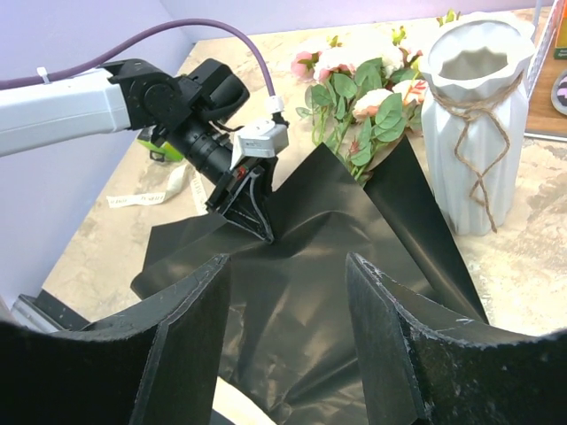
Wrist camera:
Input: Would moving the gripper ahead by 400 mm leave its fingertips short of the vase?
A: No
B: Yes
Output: A
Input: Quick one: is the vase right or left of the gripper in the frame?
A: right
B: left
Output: A
